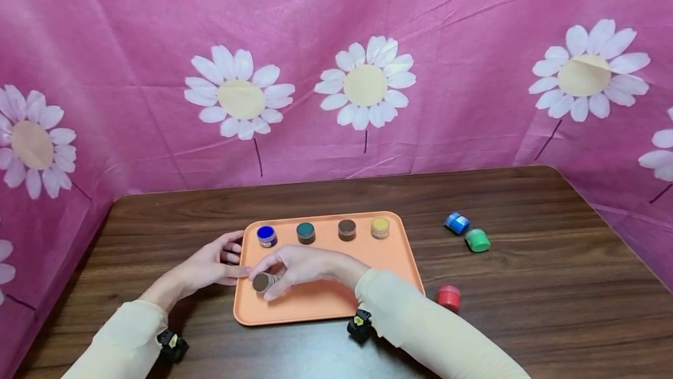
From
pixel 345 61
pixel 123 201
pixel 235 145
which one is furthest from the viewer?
pixel 123 201

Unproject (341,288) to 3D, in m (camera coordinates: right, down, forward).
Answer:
(0.008, 0.183, 0.524)

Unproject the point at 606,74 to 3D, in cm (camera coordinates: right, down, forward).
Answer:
(45.4, -21.3, 54.2)

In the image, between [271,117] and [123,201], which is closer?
[271,117]

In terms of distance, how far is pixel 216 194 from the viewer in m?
0.692

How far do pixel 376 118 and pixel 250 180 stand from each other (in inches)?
12.41

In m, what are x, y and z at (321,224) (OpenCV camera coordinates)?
(-0.029, 0.076, 0.613)

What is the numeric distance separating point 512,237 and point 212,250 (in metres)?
0.532

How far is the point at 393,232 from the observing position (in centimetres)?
58.7

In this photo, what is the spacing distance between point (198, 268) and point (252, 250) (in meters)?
0.124

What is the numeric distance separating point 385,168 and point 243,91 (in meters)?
0.354

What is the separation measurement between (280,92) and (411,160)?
0.327 m

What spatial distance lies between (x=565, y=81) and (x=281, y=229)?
24.23 inches

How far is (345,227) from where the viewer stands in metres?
0.573

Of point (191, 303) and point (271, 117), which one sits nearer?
point (191, 303)

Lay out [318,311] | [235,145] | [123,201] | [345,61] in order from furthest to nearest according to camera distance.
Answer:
[123,201], [235,145], [345,61], [318,311]

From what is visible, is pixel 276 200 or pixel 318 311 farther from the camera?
pixel 276 200

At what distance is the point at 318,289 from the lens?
523mm

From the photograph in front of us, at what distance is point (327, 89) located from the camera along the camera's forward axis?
58.4 centimetres

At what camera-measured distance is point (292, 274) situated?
45.6 cm

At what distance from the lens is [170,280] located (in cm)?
43.0

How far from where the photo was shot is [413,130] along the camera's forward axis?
649 millimetres

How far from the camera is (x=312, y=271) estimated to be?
0.449 metres
